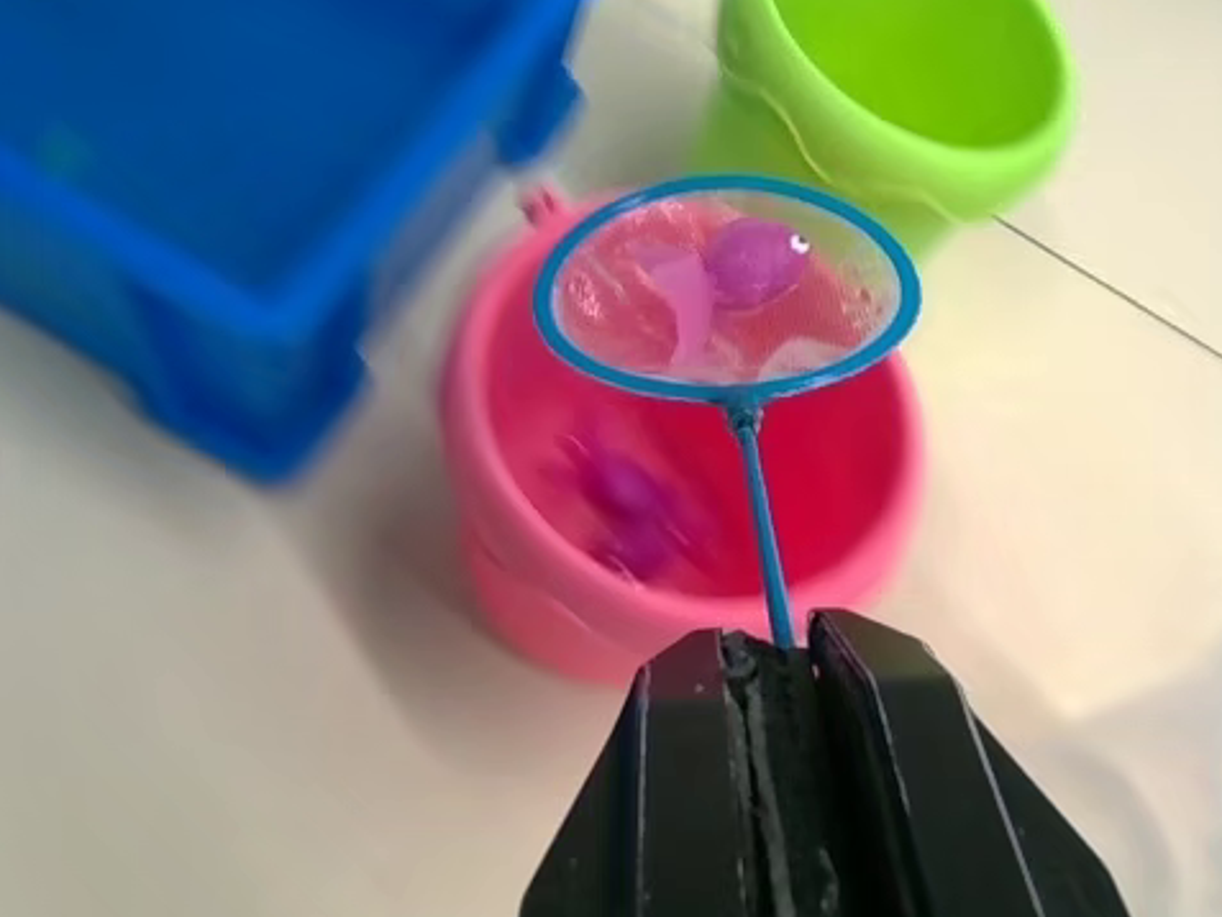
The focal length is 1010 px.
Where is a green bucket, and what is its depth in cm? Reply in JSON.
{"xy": [941, 34], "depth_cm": 32.7}
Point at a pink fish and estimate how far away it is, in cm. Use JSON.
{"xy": [754, 257], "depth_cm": 19.8}
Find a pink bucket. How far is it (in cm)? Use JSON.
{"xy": [611, 621], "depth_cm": 20.6}
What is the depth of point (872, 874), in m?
0.063
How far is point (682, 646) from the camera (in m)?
0.079
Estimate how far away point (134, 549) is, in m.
0.252
